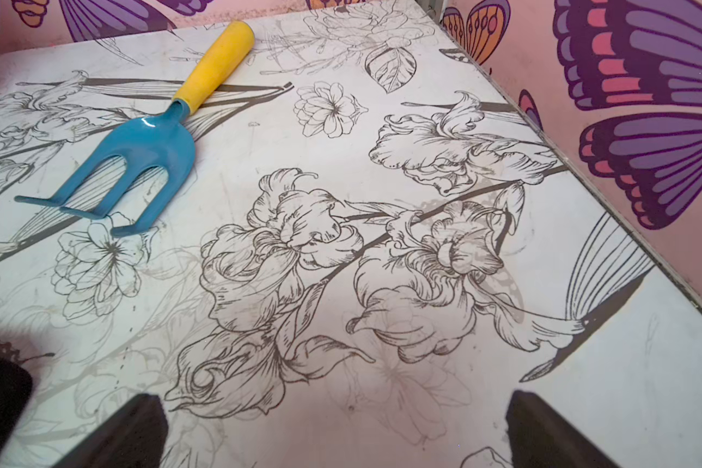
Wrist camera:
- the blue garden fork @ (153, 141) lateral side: left
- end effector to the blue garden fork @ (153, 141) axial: 7.0 inches
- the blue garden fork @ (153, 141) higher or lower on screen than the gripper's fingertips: higher
